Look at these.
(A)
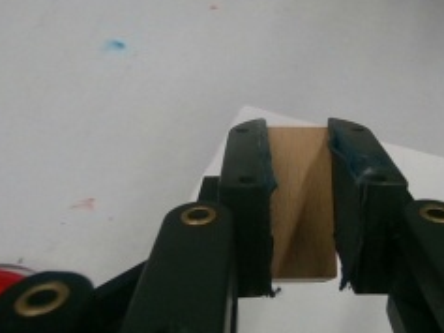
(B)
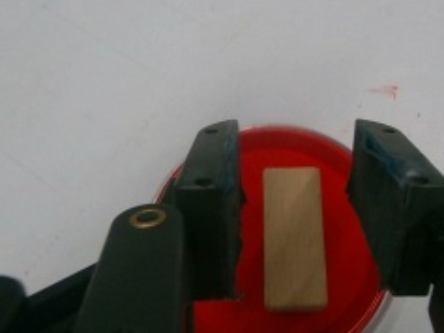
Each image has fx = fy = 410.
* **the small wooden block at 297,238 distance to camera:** 9.7 centimetres
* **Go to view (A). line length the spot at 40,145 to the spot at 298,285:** 14.7 centimetres
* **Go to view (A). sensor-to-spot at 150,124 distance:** 21.5 centimetres
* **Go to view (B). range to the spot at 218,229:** 7.7 centimetres
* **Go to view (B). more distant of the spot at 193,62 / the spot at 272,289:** The spot at 193,62
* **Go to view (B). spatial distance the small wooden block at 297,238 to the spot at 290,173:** 1.8 centimetres
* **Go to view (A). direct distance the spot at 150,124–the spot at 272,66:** 7.1 centimetres
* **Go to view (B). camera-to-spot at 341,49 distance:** 16.3 centimetres
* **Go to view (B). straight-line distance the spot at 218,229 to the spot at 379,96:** 10.4 centimetres
